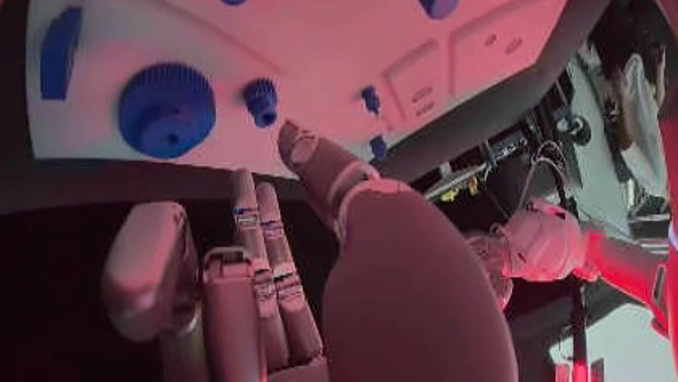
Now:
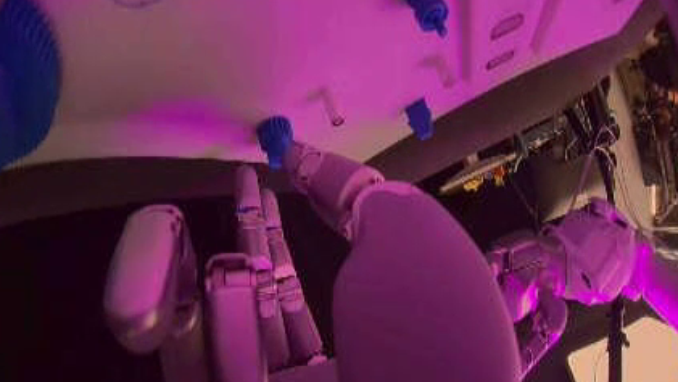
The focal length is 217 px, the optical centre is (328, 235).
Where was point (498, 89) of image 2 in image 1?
[436, 121]
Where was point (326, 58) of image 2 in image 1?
[322, 126]
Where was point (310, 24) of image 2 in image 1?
[316, 114]
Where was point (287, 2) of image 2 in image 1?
[307, 107]
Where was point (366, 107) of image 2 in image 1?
[343, 145]
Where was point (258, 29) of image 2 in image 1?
[294, 117]
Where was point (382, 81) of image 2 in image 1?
[351, 131]
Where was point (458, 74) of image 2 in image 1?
[400, 120]
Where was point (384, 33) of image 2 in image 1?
[350, 112]
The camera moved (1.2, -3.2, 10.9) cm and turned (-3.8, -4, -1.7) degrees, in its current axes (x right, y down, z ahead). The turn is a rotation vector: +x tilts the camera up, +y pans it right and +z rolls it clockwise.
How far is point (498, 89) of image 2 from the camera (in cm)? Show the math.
Match in image 1: (436, 121)
Lens distortion: too large to triangulate
Estimated depth ≈ 17.1 cm
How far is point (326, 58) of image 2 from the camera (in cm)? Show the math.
Match in image 1: (322, 126)
Lens distortion: too large to triangulate
Estimated depth ≈ 9.5 cm
